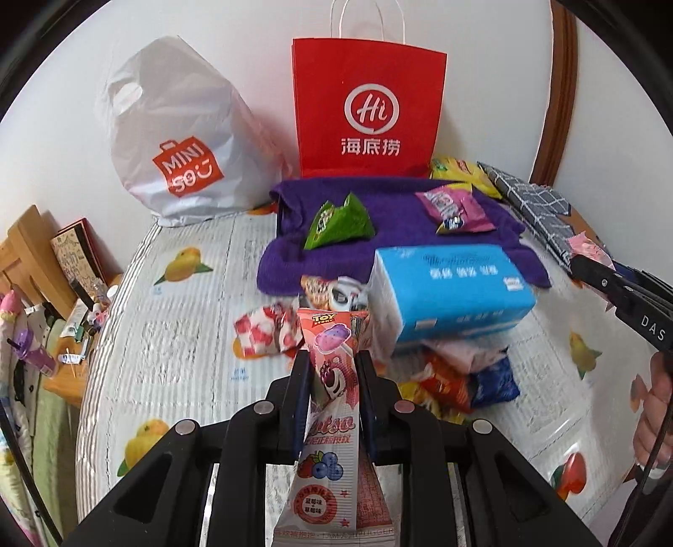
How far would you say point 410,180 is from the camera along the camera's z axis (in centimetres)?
39.9

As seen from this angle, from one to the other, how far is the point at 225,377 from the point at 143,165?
0.329m

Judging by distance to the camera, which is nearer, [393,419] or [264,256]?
[393,419]

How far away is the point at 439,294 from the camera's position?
19.8cm

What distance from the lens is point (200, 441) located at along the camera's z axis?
0.061 meters

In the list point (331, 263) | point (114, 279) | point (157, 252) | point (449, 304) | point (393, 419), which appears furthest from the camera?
point (114, 279)

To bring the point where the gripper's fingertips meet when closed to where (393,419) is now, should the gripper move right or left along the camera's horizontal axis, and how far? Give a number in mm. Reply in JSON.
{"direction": "right", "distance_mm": 19}

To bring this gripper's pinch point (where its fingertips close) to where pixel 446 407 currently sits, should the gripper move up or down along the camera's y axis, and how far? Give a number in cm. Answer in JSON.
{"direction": "down", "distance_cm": 5.1}

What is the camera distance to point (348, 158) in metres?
0.375

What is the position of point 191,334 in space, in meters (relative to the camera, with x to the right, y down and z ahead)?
(-0.146, 0.044, 0.238)

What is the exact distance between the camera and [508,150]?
48.6 cm

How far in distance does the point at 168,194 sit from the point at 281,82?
0.924 ft

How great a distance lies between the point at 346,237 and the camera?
310 millimetres

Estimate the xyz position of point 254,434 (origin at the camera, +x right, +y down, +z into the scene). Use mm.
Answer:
(-22, 40, 63)

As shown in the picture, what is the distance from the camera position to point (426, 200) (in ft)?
1.095

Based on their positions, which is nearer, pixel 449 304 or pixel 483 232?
pixel 449 304

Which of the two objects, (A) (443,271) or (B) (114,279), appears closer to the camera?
(A) (443,271)

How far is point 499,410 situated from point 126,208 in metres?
0.762

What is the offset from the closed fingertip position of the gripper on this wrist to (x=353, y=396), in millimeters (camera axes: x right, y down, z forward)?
(8, 3, -42)

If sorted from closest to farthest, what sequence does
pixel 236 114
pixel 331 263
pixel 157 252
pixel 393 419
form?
1. pixel 393 419
2. pixel 331 263
3. pixel 236 114
4. pixel 157 252

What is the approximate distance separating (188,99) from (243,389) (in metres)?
0.335

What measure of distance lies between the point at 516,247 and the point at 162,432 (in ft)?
1.489

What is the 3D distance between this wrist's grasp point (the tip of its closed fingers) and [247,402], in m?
0.112

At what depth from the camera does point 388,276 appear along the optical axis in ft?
0.698

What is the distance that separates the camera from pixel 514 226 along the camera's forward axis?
31.6 cm

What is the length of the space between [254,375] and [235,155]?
0.934ft

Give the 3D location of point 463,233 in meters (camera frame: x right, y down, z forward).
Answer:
(0.192, -0.085, 0.336)
